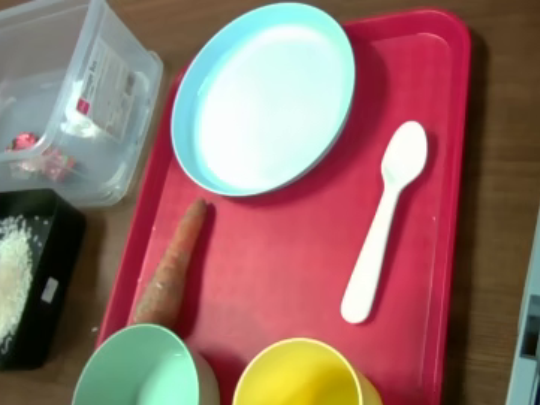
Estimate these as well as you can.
<question>Relative to the large light-blue round plate at pixel (265, 90), where is the red tray at pixel (272, 263) along the camera's left/right, up/down and forward/back axes? (Unit: millimeters) Use signs: + is right and up and forward.</question>
<answer>(14, -165, -61)</answer>
<question>Compared with 100 mm, is the large light-blue round plate at pixel (265, 90) narrower?</question>
<answer>nope</answer>
